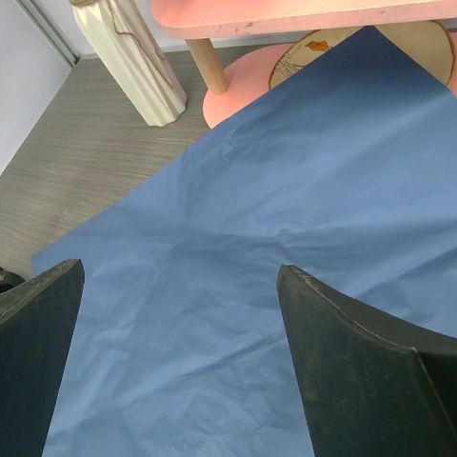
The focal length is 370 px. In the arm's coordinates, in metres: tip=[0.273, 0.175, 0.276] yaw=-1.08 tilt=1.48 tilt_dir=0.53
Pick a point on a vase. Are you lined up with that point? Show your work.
Vase: at (134, 61)
Where the gripper would land if lowered straight down: (299, 389)
Gap right in the picture ≈ -0.130 m
Gap up in the picture ≈ 0.408 m
Picture right, in the arm's axes = (cos(yaw), sin(yaw)) = (cos(-1.08), sin(-1.08)) = (0.471, -0.882)
Picture up, in the arm's axes = (-sin(yaw), cos(yaw)) = (0.882, 0.471)
Move = gap right × picture right + gap up × picture up = -0.130 × (0.471, -0.882) + 0.408 × (0.882, 0.471) = (0.299, 0.307) m
New position = tip + move = (0.273, 0.175) + (0.299, 0.307) = (0.572, 0.482) m
Length of the move = √(0.299² + 0.307²) = 0.429 m
Lined up (within 0.02 m)? 0.429 ≥ 0.02, so no
